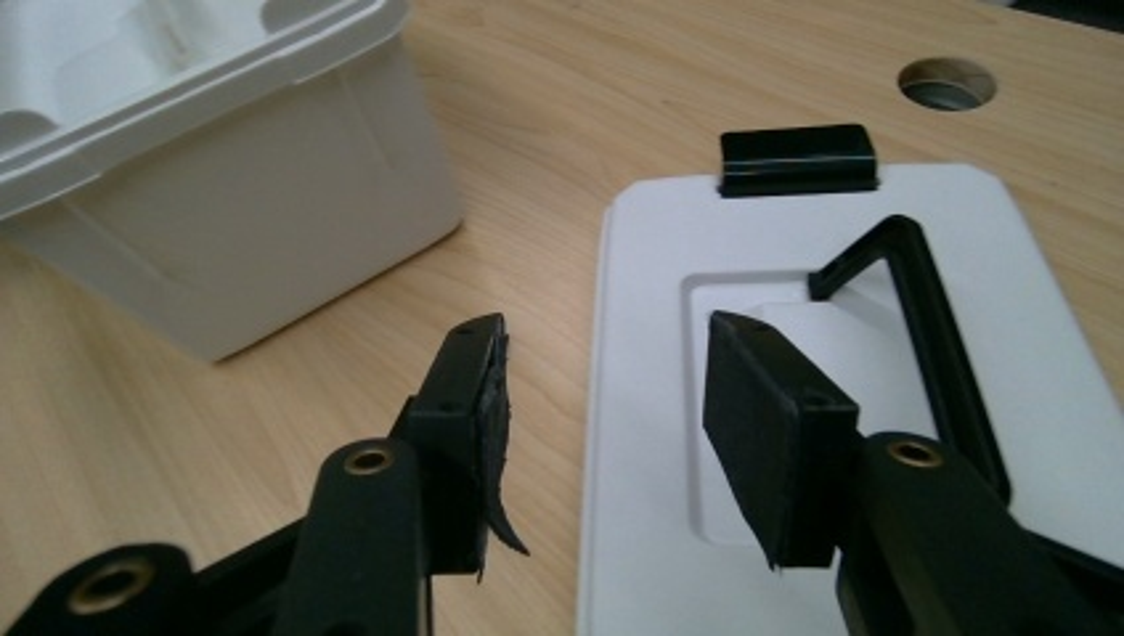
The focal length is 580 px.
If the photo is revealed on screen with an upward wipe, which of the black latch or the white bin lid shows up first?
the white bin lid
Cutting away the image from the top down, is the black latch gone before the white bin lid?
yes
Say someone nudges the white bin lid straight toward the middle of the picture. Would it slide left or right?
left
